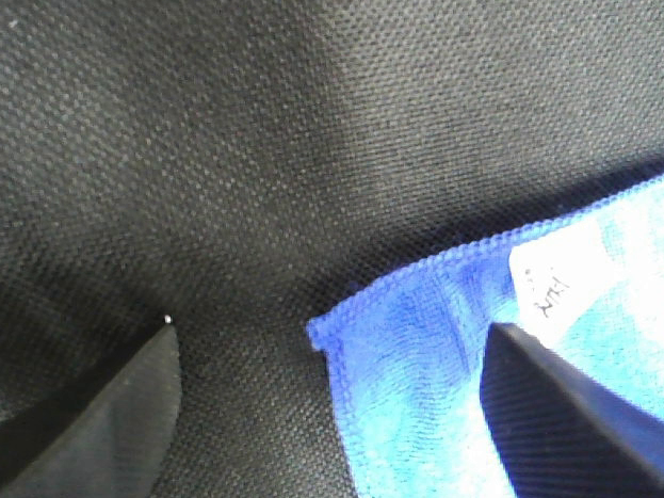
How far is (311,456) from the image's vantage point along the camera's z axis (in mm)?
142

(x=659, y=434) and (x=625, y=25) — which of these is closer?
(x=659, y=434)

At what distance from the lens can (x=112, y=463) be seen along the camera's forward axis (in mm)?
88

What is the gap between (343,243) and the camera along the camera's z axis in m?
0.13

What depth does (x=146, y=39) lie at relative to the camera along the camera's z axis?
10.8 centimetres

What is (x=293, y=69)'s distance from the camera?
0.12 metres

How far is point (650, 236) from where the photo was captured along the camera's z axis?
143 millimetres

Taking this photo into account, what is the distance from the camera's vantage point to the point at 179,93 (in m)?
0.11

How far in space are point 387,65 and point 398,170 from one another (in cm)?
2.5

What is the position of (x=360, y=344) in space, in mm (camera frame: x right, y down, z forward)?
(7, 23, 130)

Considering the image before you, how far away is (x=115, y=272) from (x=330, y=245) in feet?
0.16

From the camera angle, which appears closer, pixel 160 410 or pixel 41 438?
pixel 41 438

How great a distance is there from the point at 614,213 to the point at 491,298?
40 millimetres

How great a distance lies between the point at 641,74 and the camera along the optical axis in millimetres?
139

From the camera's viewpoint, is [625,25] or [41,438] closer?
[41,438]

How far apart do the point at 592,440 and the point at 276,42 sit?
9.6 centimetres

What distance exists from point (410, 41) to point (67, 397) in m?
0.10

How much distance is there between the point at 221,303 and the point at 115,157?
0.132 ft

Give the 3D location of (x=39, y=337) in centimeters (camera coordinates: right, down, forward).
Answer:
(-6.3, 1.9, 11.6)

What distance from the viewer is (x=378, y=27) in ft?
0.39

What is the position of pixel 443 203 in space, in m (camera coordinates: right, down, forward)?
(0.029, -0.012, 0.134)
